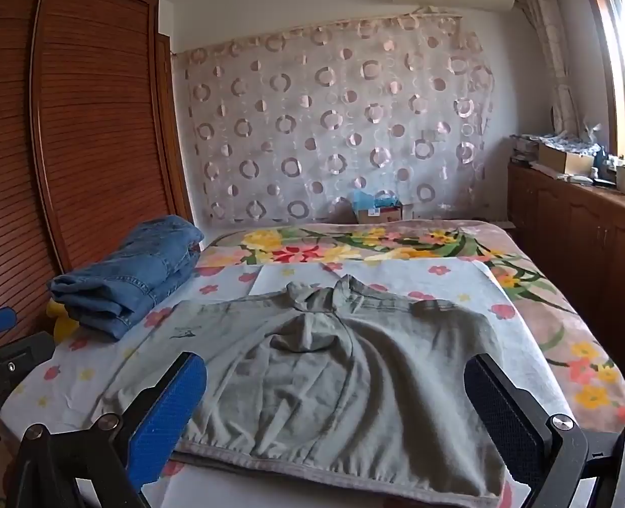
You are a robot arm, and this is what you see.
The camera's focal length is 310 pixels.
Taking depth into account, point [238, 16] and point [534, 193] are 2.3 meters apart.
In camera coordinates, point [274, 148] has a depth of 2.1 meters.
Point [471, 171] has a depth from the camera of 1.9 meters.
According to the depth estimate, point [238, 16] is 1.7 meters from the camera.
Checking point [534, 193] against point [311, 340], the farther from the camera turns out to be point [534, 193].
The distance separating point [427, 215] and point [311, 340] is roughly 2.0 meters.
